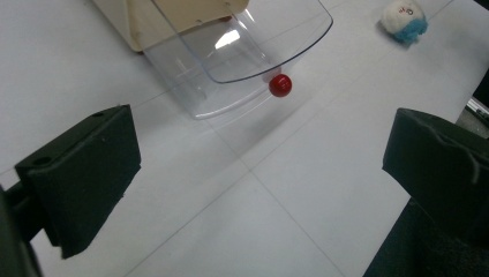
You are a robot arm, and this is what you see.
Question: How wide do my fingers need to spread to hold the red knob at (280,83)? (Unit: mm)
Answer: Approx. 16 millimetres

Question: distance from camera to the blue-and-white plush? (Unit: mm)
Answer: Approx. 302 millimetres

Question: How far is the blue-and-white plush at (403,20) from the red knob at (280,83)? (Unit: mm)
Answer: Approx. 232 millimetres

Question: What's the camera depth reading for the red knob at (280,83)? (Unit: mm)
Answer: Approx. 179 millimetres

